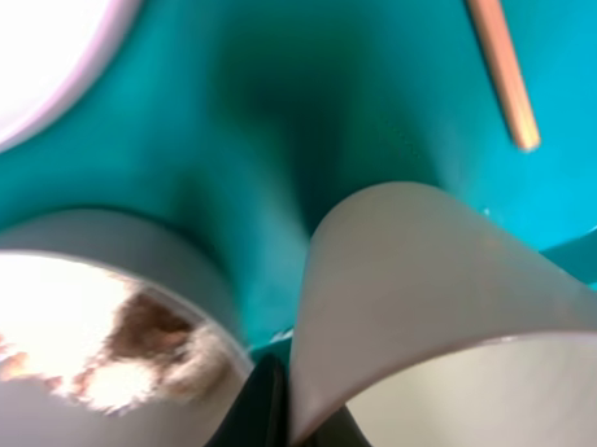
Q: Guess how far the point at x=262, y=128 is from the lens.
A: 13.5 cm
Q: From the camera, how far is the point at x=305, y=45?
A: 12.3 cm
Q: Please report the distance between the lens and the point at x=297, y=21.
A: 11.9 cm
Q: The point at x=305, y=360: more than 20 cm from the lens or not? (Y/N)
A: N
